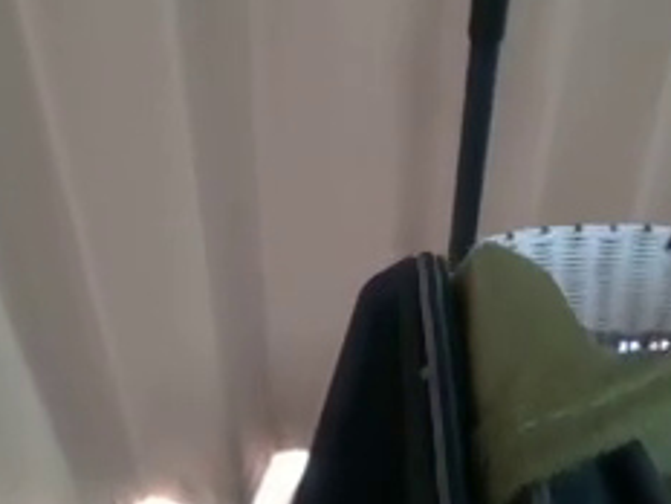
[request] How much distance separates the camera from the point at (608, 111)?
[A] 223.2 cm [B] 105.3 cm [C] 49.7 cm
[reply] [B]
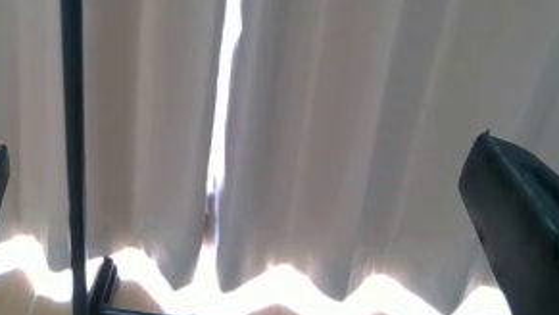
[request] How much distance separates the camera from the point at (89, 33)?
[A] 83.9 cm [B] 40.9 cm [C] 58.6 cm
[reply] [A]
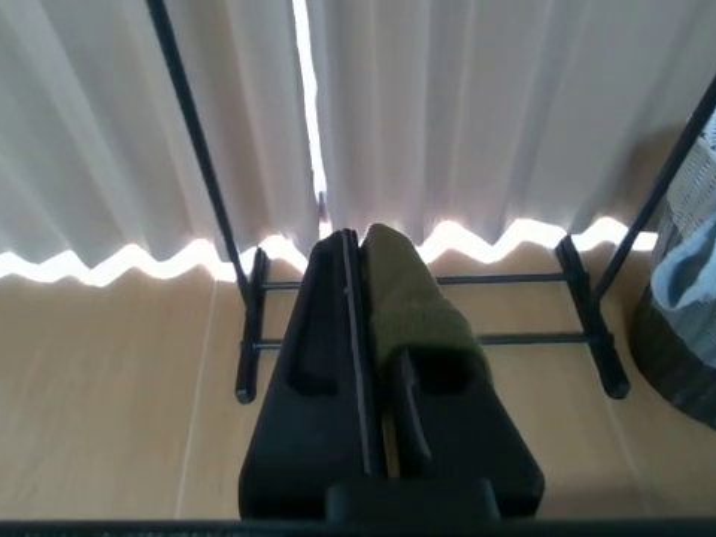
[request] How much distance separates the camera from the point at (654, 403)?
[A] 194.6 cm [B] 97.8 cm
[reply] [B]
